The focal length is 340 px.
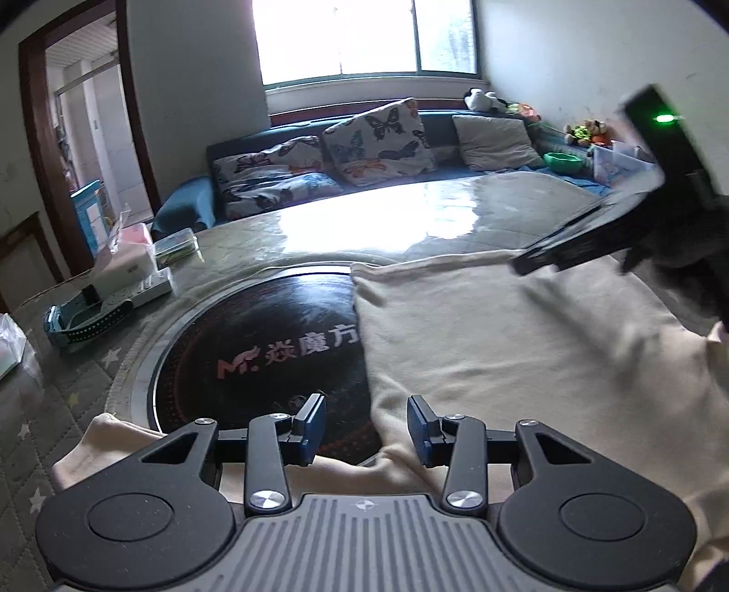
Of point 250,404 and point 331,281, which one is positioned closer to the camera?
point 250,404

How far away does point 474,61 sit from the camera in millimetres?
2395

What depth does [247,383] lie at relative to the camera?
232mm

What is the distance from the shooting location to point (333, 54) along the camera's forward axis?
2.110 meters

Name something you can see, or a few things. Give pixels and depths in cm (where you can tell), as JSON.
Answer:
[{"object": "cloth", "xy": [523, 355], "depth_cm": 21.7}, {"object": "butterfly cushions", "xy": [377, 136], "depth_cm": 174.5}, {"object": "quilted table", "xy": [410, 223], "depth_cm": 42.6}, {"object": "window", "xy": [364, 41]}, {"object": "dark round plate", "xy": [255, 345], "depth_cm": 26.4}]

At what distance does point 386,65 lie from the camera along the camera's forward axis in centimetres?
227.5

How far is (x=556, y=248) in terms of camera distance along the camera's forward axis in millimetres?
213

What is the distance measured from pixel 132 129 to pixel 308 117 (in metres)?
1.179

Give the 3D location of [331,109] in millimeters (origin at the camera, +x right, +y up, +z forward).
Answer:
(-242, 1469, 2006)

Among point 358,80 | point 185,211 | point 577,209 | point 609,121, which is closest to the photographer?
point 577,209

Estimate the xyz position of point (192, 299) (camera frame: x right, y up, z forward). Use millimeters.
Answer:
(-186, 24, 329)

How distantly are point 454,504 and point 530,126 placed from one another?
2.744 metres

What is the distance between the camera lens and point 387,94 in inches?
91.22

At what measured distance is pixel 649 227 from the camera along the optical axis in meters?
0.147

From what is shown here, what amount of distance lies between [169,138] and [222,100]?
0.385m

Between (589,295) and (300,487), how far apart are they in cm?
28.4

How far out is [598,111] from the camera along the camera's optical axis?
1.559 meters

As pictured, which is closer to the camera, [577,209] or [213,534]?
[213,534]
